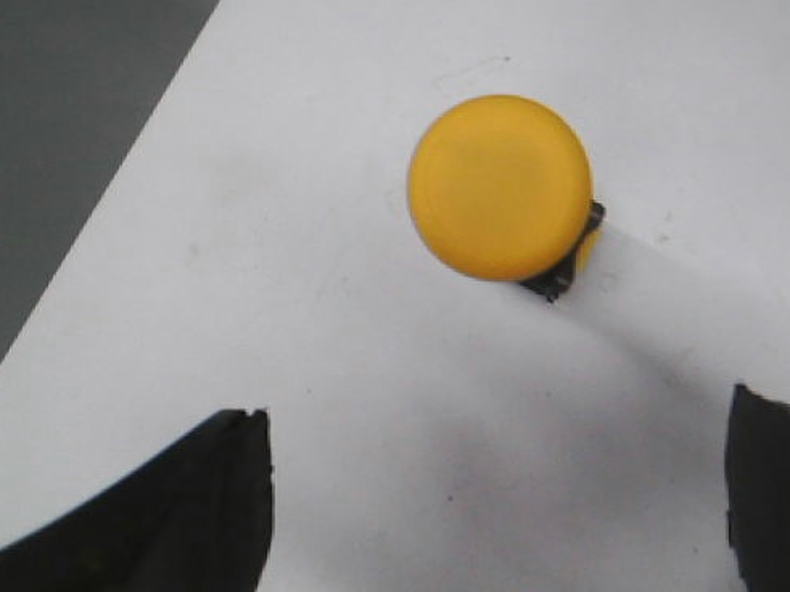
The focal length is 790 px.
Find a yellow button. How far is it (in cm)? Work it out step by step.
Position in the image: (499, 174)
Edges: (500, 95), (500, 279)
Span in pixels = 279 - 95 = 184 px
Physical span ≈ 3.8 cm
Distance = focal length × physical span / span in pixels = 790 × 3.8 / 184 = 16.3 cm
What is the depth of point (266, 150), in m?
0.246
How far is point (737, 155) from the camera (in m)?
0.230
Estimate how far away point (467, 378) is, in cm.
23.2
